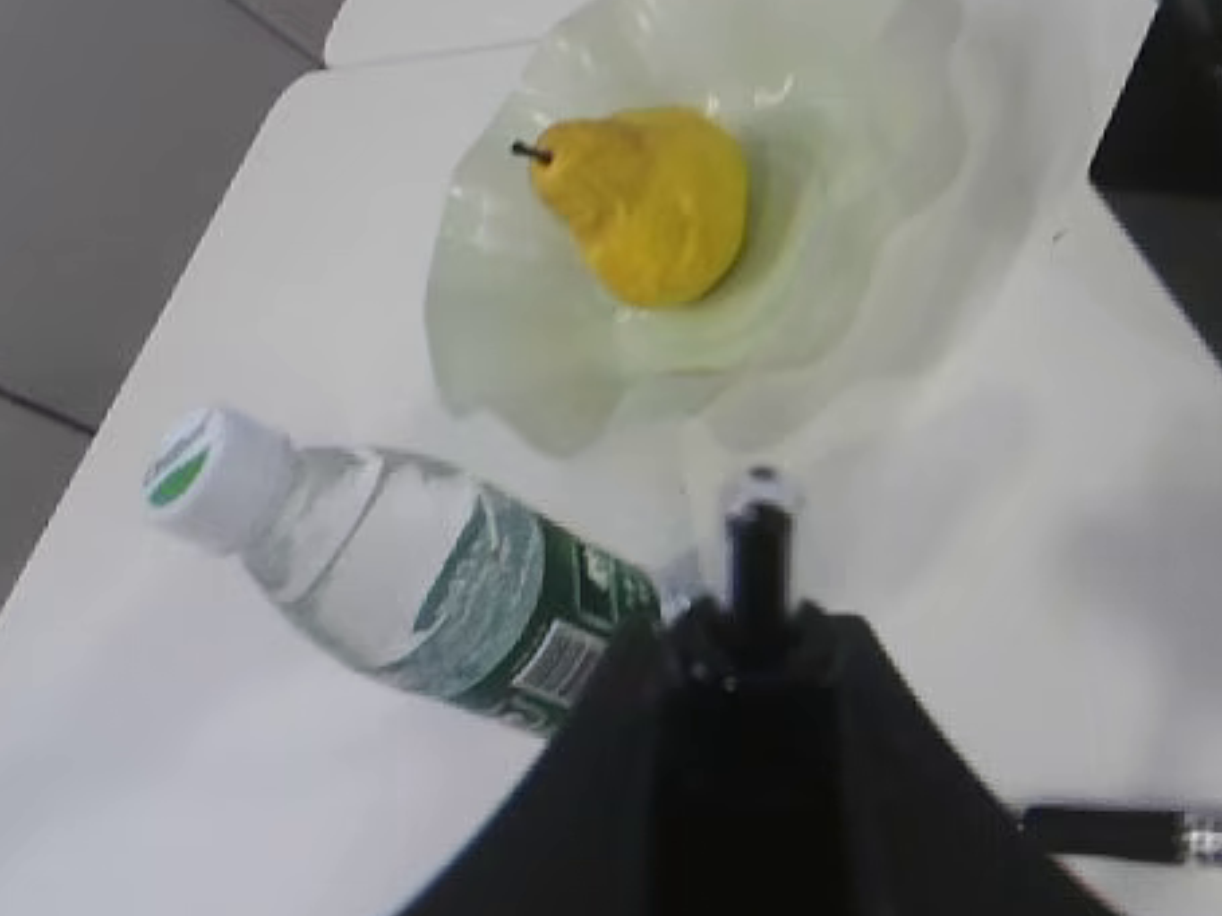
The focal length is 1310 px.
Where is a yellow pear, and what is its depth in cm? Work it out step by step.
Position in the image: (648, 186)
Endpoints: (602, 119), (717, 282)
Apparent span = √((717 − 602)² + (282 − 119)²) = 199 px
Actual span ≈ 7.1 cm
Distance from the camera = focal length × actual span / apparent span = 1310 × 7.1 / 199 = 46.7 cm
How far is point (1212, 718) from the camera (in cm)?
32.3
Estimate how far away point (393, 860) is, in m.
0.47
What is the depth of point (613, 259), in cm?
46.9
